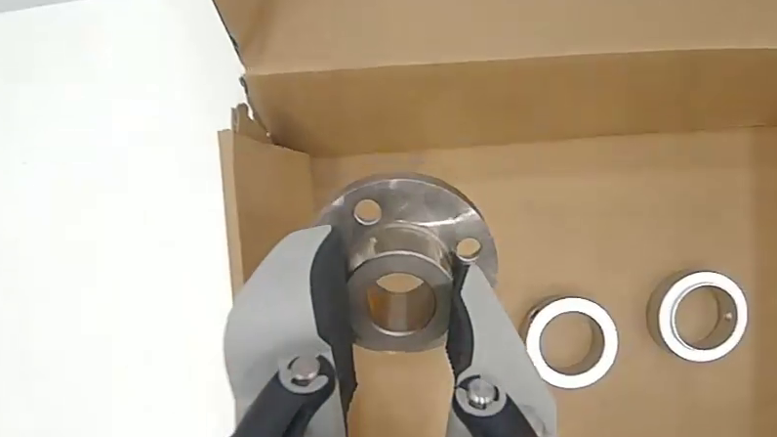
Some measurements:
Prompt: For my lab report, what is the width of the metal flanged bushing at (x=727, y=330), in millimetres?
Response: Approximately 54 mm

